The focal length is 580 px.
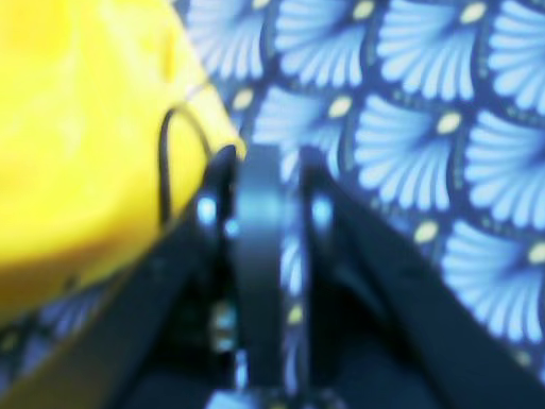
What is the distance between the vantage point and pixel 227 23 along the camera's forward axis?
0.165 meters

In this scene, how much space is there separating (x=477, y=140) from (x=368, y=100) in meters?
0.030

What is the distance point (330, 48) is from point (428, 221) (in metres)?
0.053

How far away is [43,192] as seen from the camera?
138 millimetres

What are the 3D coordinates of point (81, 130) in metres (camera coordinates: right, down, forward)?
(-0.046, -0.018, 0.141)

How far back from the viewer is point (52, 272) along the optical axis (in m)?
0.140

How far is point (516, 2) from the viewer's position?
0.145 m

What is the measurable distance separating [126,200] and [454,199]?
8.1cm

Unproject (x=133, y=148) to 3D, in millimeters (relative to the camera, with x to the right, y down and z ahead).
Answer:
(-34, -13, 143)

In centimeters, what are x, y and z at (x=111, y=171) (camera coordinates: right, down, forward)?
(-3.9, -0.8, 14.1)

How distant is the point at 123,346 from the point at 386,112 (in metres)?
0.103

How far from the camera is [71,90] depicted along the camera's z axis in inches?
5.62

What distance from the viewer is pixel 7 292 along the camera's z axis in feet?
0.463

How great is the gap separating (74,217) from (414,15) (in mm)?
99

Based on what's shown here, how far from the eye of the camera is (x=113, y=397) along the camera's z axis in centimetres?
6.2

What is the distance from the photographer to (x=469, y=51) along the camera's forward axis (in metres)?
0.147

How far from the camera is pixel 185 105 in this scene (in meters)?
0.151

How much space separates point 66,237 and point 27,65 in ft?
0.139
